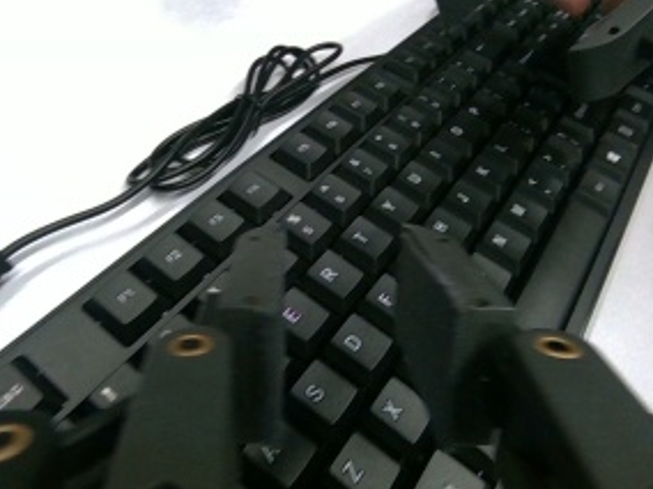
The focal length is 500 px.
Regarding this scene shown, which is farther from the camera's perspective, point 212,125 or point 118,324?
point 212,125

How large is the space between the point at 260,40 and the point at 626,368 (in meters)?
0.228

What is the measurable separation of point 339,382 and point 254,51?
0.194m

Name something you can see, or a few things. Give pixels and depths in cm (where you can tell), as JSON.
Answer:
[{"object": "cable", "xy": [214, 145]}, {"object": "letter keys", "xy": [346, 269], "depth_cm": 15.8}]

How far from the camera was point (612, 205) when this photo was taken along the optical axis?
0.655 ft

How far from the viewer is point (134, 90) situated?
228 mm

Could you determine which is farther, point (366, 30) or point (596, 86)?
point (366, 30)

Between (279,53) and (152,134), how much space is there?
0.078m

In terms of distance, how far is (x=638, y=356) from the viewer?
177mm

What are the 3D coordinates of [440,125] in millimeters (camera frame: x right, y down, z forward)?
(48, -51, 215)

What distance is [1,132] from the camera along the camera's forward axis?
0.651ft

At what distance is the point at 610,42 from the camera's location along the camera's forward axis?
148 millimetres

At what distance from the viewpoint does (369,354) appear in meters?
0.141

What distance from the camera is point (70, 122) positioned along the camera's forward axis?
209 millimetres

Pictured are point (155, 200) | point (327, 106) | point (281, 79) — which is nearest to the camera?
point (155, 200)

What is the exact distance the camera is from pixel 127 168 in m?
0.197

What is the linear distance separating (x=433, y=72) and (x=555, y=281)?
12.0 cm

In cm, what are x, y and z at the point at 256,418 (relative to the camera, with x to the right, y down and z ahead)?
(-1.1, 2.8, 7.9)
